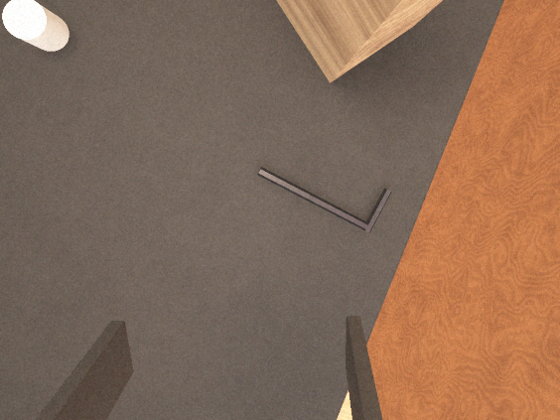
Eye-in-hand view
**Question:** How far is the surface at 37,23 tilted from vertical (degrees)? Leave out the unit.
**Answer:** 90

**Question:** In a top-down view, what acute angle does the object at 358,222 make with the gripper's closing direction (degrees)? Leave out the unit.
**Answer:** 29

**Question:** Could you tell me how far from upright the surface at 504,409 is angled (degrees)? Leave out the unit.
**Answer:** 0

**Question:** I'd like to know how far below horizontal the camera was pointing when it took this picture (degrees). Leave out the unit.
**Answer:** 82

